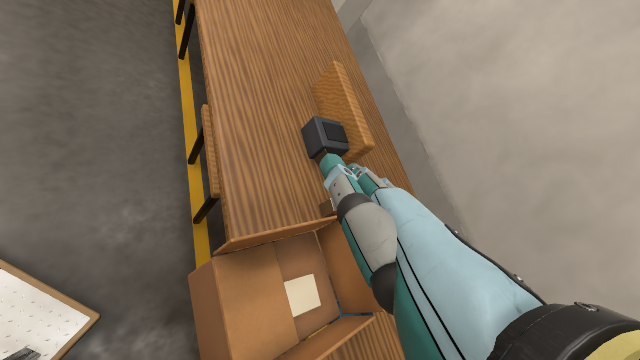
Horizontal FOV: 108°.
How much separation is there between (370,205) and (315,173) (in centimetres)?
78.1

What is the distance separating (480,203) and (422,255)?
2.757 m

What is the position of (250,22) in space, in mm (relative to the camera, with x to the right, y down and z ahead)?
(-318, -722, 1071)

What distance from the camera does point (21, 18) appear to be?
1182mm

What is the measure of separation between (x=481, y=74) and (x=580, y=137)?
0.984 meters

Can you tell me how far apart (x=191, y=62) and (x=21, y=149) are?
1073mm

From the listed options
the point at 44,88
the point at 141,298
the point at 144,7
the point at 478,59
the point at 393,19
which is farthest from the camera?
the point at 393,19

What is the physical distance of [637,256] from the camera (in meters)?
1.625

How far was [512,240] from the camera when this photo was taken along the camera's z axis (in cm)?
214.4

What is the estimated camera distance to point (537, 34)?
80.09 inches

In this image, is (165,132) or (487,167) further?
(487,167)

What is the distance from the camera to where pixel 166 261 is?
1.108 meters

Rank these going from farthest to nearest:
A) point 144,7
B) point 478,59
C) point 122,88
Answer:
point 478,59, point 144,7, point 122,88

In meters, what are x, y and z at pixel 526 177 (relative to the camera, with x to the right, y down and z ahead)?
(1.834, -0.022, 2.076)

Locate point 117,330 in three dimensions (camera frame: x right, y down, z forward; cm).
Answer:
(-79.7, 59.3, 92.0)

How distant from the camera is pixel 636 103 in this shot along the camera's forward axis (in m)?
1.638

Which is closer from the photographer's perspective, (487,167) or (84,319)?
(84,319)

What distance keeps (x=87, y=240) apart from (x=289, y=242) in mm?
1051

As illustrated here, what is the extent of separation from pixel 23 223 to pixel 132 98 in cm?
77.7

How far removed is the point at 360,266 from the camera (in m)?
0.103

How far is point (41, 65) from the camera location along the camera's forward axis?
114.7cm

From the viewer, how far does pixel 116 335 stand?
0.913 metres

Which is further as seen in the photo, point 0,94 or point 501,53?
point 501,53
